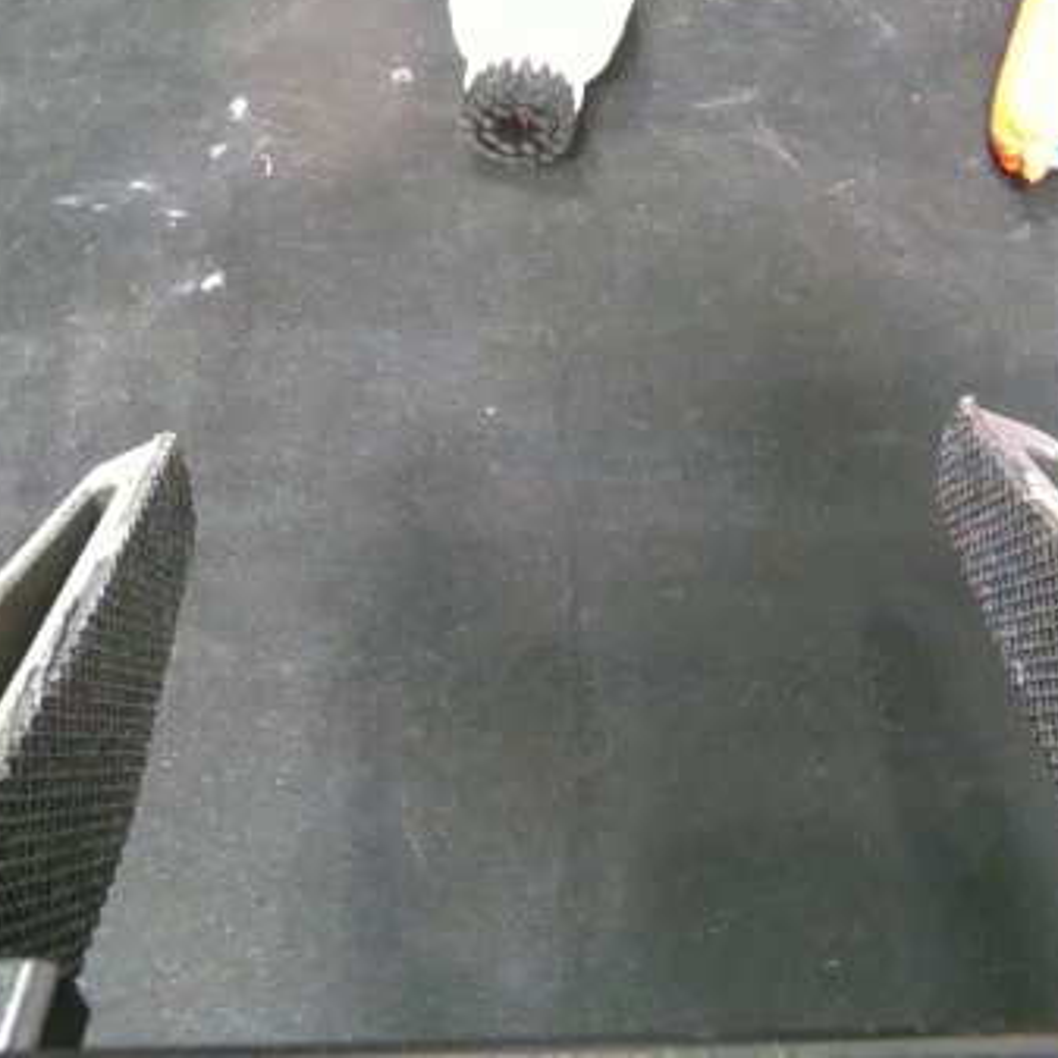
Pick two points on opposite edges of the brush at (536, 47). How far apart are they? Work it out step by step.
Real span ≈ 3.7 cm
Edge pixels: (456, 47), (616, 47)
Apparent span = 616 - 456 = 160 px
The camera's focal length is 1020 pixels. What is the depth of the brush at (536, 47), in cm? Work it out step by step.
Depth = focal length · real span / apparent span = 1020 · 3.7 / 160 = 23.6 cm
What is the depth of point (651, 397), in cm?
21.3
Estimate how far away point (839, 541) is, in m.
0.201
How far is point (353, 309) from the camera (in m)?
0.223
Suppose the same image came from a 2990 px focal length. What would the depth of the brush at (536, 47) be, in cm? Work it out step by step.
Depth = focal length · real span / apparent span = 2990 · 3.7 / 160 = 69.1 cm
